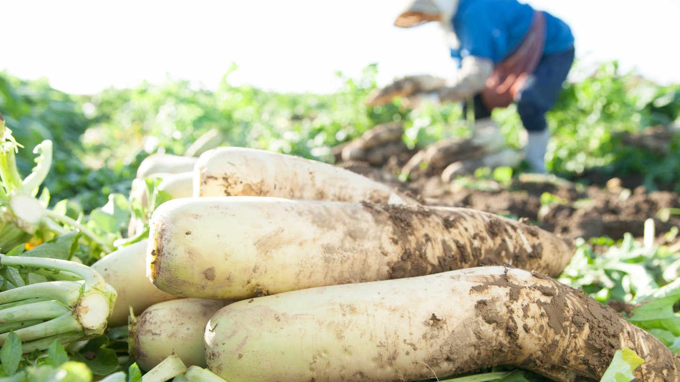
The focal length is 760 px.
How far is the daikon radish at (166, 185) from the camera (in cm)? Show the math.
Opposite edges: (130, 194), (193, 181)
Physical size ≈ 5.6 cm
Size in pixels = √((193 - 130)² + (194 - 181)²) = 64 px
Depth = focal length × physical size / size in pixels = 760 × 5.6 / 64 = 66.5 cm
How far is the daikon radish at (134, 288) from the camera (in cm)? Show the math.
Opposite edges: (109, 326), (173, 295)
Physical size ≈ 5.5 cm
Size in pixels = √((173 - 109)² + (326 - 295)²) = 71 px
Depth = focal length × physical size / size in pixels = 760 × 5.5 / 71 = 58.9 cm
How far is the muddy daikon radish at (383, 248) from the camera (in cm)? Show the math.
Opposite edges: (147, 248), (570, 248)
Physical size ≈ 31.0 cm
Size in pixels = 570 - 147 = 423 px
Depth = focal length × physical size / size in pixels = 760 × 31.0 / 423 = 55.7 cm
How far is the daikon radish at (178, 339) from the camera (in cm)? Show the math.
Opposite edges: (131, 355), (228, 302)
Physical size ≈ 8.0 cm
Size in pixels = √((228 - 131)² + (355 - 302)²) = 111 px
Depth = focal length × physical size / size in pixels = 760 × 8.0 / 111 = 54.8 cm
